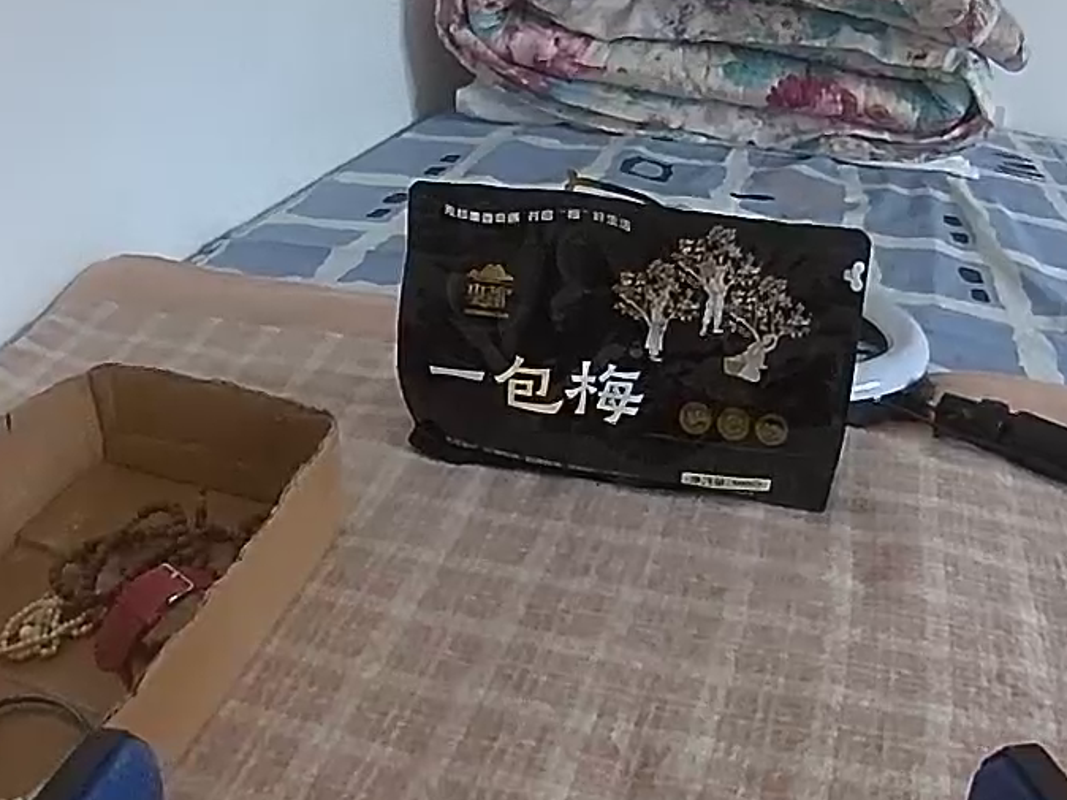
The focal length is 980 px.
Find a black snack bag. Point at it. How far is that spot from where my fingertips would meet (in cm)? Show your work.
Where the fingertips would meet: at (563, 721), depth ≈ 12.9 cm
Black snack bag: at (635, 368), depth ≈ 49.7 cm
Forward = object depth - fingertip depth = 49.7 - 12.9 = 36.8 cm
Right of the fingertips ≈ 4.0 cm
Down from the fingertips ≈ -7.9 cm
Straight-line distance = √(forward² + right² + down²) = √(36.8² + 4.0² + (-7.9)²) = 37.9 cm
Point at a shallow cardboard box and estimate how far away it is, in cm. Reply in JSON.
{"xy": [263, 558], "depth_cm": 38.7}
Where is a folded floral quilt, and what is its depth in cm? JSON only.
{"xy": [730, 19], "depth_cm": 111.7}
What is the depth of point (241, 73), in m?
0.870
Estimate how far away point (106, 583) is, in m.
0.423
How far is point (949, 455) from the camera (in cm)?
55.5
